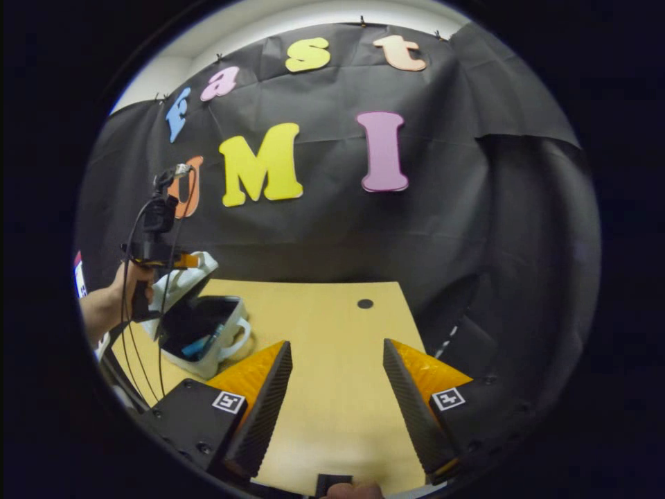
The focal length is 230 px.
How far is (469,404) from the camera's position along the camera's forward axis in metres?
0.057

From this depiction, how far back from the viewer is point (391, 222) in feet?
2.677

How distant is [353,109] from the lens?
0.690 m

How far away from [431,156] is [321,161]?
40.3 cm

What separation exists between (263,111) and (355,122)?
0.359m

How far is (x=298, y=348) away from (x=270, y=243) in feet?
1.601

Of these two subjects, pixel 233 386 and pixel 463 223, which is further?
pixel 463 223

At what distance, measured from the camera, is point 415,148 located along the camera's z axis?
0.717 metres

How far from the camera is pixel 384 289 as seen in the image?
0.846m

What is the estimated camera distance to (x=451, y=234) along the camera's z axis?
811mm

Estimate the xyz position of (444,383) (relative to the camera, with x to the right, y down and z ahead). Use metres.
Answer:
(0.056, 0.074, 0.084)

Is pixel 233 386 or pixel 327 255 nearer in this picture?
pixel 233 386

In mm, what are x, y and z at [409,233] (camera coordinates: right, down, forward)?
(287, -74, 823)

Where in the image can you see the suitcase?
(201, 333)

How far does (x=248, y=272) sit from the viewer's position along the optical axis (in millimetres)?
935

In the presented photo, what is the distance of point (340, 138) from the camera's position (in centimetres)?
73.6

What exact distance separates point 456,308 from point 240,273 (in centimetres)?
100.7
